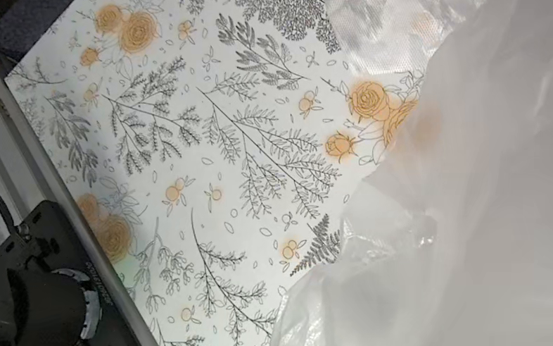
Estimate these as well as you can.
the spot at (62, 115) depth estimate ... 487 mm.
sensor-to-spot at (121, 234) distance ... 424 mm.
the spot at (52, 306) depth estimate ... 373 mm.
